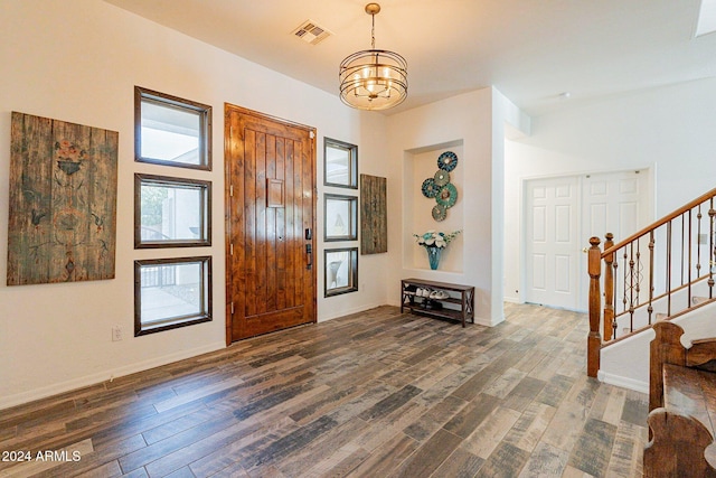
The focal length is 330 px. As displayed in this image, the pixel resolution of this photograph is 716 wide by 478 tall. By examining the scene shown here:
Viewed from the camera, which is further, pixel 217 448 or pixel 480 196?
pixel 480 196

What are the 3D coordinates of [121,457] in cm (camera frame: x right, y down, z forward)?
(-130, 120, 179)

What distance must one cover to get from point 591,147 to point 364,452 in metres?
5.11

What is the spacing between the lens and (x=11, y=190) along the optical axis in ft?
7.49

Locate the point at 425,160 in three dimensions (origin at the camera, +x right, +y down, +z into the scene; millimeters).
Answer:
(1096, -1268, 5285)

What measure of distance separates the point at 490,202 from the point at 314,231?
7.64 ft

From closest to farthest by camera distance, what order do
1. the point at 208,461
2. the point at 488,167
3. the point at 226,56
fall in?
the point at 208,461
the point at 226,56
the point at 488,167

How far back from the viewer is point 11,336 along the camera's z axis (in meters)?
2.32

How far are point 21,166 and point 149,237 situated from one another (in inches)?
37.7

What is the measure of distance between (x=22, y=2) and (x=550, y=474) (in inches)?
178

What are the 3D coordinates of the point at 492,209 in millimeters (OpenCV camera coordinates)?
(1752, -378, 4242)

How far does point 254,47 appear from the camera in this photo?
3355 millimetres

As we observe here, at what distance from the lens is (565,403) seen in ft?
7.68

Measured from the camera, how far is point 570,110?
4.90 m

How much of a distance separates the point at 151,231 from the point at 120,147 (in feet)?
2.46

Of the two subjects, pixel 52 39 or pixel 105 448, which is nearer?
pixel 105 448

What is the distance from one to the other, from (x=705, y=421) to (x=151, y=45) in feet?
14.7

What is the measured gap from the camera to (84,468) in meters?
1.71

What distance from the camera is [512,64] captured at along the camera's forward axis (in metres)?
3.67

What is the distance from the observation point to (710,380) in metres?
1.76

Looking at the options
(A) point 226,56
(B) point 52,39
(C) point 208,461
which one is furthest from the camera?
(A) point 226,56

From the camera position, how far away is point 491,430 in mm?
2027

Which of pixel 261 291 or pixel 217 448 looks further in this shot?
pixel 261 291
